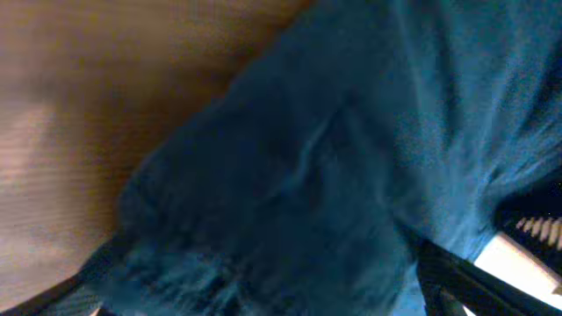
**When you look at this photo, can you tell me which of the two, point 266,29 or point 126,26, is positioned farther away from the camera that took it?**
point 266,29

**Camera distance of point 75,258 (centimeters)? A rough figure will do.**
9

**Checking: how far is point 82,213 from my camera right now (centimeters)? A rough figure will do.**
9

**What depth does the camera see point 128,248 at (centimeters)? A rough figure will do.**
8

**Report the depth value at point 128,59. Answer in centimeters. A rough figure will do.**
8

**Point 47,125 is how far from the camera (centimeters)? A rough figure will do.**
8

